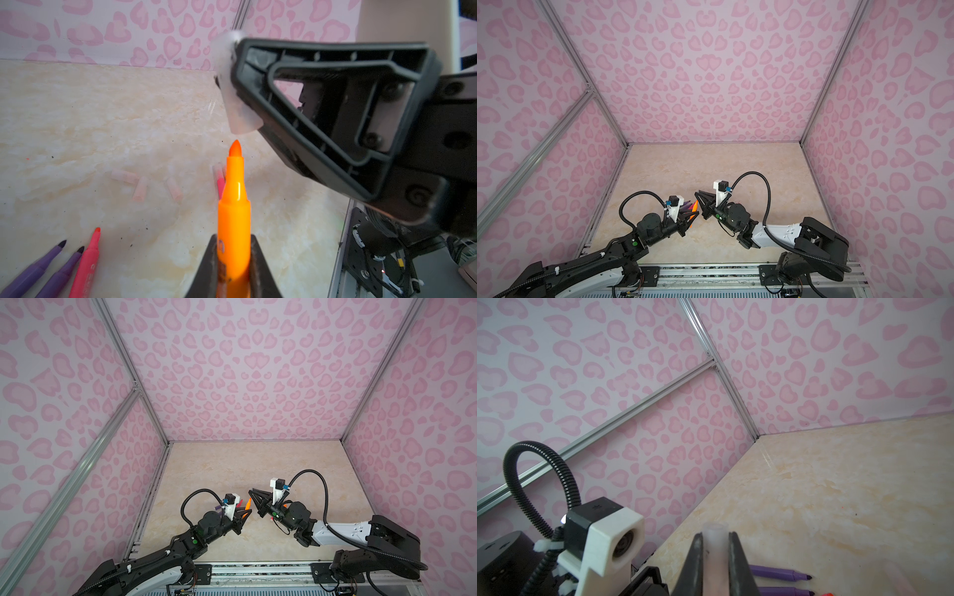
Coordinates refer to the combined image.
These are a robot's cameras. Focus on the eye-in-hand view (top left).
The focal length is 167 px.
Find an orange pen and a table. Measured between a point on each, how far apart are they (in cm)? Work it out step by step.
Orange pen: at (234, 206), depth ~ 7.0 cm
Table: at (77, 115), depth ~ 31.7 cm
Difference across the image ~ 30.5 cm
Depth difference = 31.7 - 7.0 = 24.7 cm
Straight-line distance = sqrt(difference across the image**2 + depth difference**2) = sqrt(30.5**2 + 24.7**2) = 39.2 cm
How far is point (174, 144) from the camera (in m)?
0.363
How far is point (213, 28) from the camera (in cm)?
68.5
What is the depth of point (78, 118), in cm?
31.5
